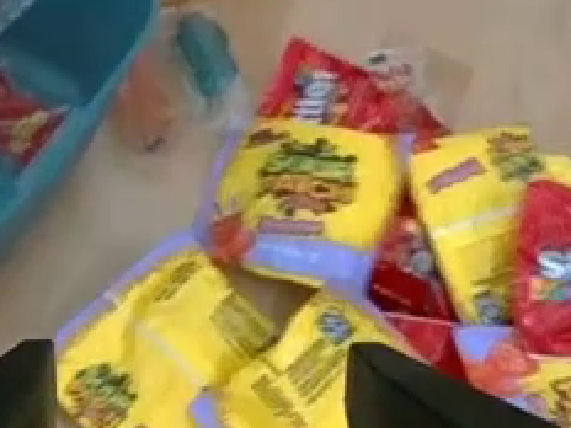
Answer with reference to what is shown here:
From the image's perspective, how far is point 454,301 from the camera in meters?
0.31

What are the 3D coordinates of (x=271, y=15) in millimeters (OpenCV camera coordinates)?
(-8, -96, 395)

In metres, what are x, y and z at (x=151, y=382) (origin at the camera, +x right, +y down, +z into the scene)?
(-0.048, 0.060, 0.277)

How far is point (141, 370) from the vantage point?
0.909 ft

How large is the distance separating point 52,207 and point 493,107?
0.22 metres

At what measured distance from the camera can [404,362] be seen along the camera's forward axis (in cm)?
10.1

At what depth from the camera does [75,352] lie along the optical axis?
27.3 cm

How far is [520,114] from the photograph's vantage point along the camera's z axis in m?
0.41

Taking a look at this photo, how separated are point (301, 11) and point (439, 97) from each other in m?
0.08

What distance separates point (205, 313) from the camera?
0.29 metres

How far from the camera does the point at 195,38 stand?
1.170 feet

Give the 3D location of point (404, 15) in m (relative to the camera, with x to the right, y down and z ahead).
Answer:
(0.057, -0.100, 0.423)

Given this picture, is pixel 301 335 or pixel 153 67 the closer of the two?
pixel 301 335

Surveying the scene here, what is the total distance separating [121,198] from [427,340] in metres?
0.13

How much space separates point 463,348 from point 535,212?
0.06 metres

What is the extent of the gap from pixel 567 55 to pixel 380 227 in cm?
19.0

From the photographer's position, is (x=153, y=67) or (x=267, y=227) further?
(x=153, y=67)

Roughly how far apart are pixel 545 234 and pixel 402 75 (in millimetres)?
114

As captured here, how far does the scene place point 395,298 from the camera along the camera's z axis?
1.028ft

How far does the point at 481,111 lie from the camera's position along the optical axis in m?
0.41
